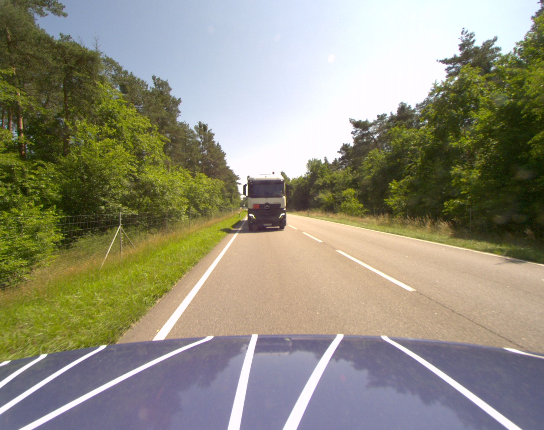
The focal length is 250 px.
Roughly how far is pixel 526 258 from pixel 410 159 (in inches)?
780

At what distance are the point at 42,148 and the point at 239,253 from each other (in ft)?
52.8

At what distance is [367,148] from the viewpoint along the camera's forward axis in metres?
49.8

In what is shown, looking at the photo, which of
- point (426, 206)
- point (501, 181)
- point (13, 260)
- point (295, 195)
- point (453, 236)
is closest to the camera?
point (13, 260)

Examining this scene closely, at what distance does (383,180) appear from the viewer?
28679 mm

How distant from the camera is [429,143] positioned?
25217 millimetres

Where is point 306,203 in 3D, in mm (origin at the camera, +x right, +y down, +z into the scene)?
(9083, -3331, 70540)

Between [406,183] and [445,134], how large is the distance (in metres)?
4.71

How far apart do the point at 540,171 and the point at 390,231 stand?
622cm

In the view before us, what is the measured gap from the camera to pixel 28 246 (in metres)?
7.36

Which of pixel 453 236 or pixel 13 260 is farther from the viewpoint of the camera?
pixel 453 236

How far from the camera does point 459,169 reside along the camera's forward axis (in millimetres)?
15891

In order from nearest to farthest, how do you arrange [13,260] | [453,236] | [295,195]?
[13,260], [453,236], [295,195]

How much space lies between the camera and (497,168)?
13.6 metres

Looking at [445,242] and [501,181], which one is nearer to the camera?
[445,242]

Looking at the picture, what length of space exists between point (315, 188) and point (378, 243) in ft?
165

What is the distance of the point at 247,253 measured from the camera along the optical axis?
29.6ft

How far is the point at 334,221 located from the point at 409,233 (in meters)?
9.67

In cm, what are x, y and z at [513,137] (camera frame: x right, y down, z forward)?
(1067, -346, 1195)

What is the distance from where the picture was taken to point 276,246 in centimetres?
1020

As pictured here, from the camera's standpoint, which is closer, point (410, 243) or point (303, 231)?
point (410, 243)

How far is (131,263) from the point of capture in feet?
23.9

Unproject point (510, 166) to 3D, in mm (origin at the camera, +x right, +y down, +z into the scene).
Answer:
(11367, -2360, 12905)
